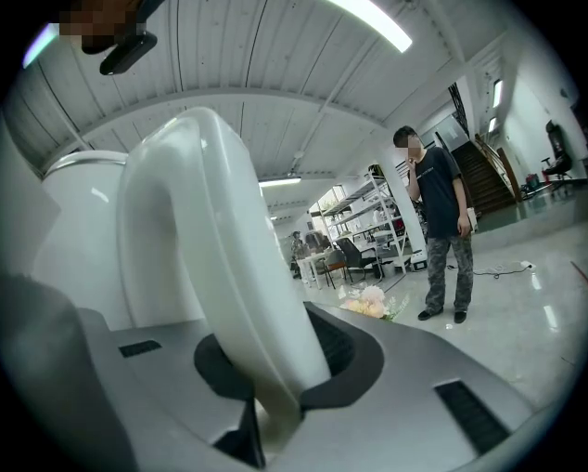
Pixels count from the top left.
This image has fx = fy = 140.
Question: So how far away from us is the flowers @ column 370, row 301 in this picture? (Unit: meters) Return JSON.
Answer: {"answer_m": 0.53}

Question: Out of the surface at column 366, row 140 and the surface at column 313, row 183, which one is the farther away? Return JSON.
Answer: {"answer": "surface at column 313, row 183"}

Question: dist the surface at column 366, row 192 to the flowers @ column 370, row 301? (Unit: meters) Return JSON.
Answer: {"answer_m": 4.99}

Question: How far apart are the surface at column 341, row 205 and the surface at column 331, row 303 in real space, point to point? (Unit: meters) Return JSON.
Answer: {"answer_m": 3.90}

